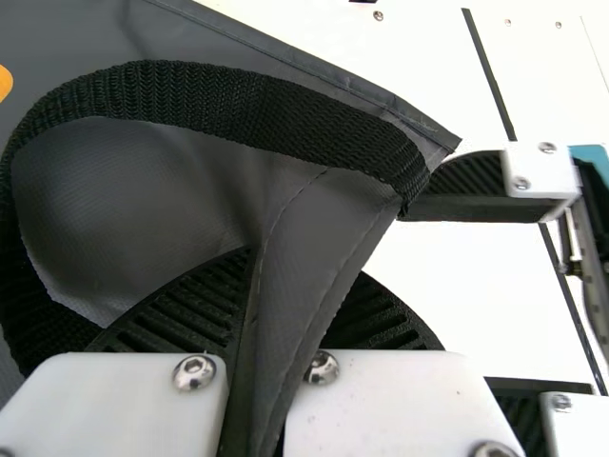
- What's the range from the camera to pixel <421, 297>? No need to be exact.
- 0.40 m
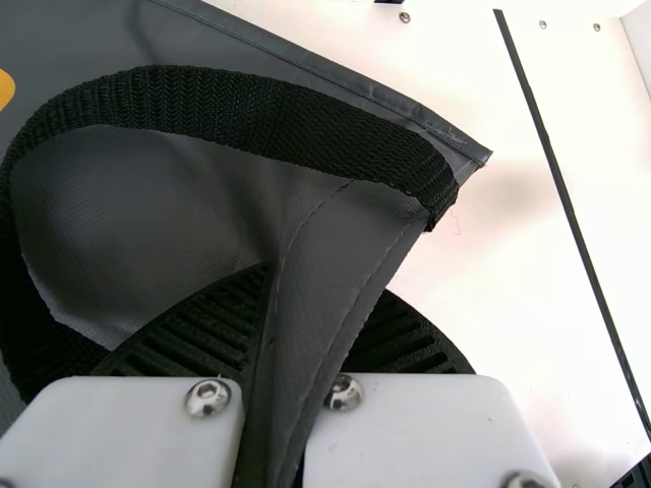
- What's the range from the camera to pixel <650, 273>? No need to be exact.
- 0.56 m
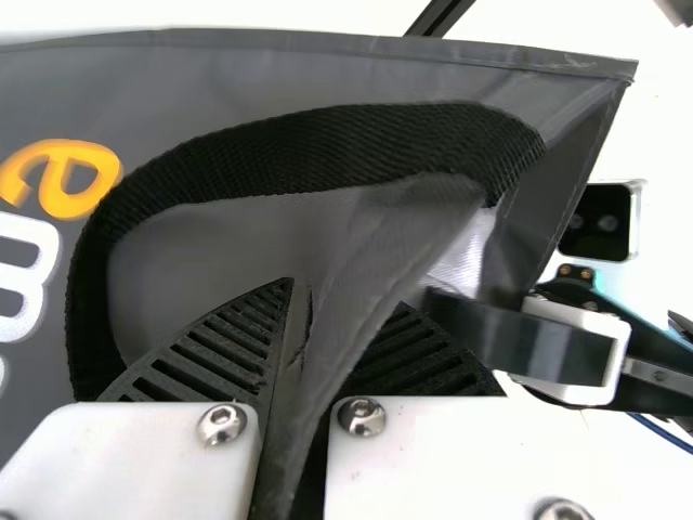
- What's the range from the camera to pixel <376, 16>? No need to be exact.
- 0.36 m
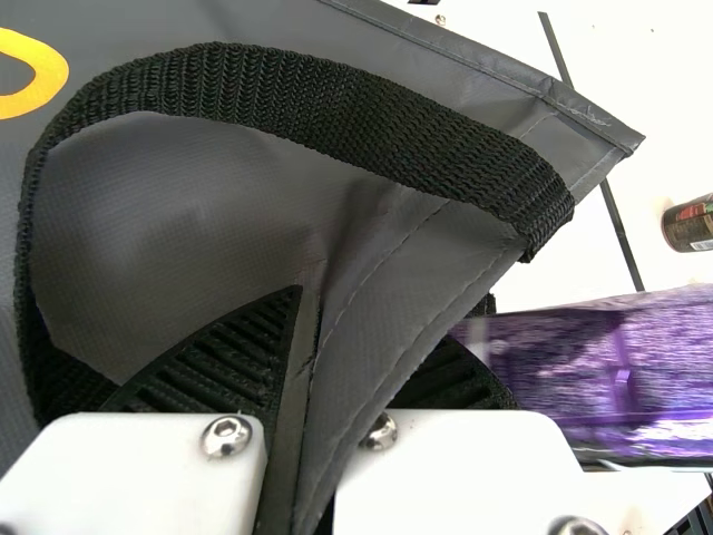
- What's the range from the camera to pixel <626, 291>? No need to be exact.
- 0.50 m
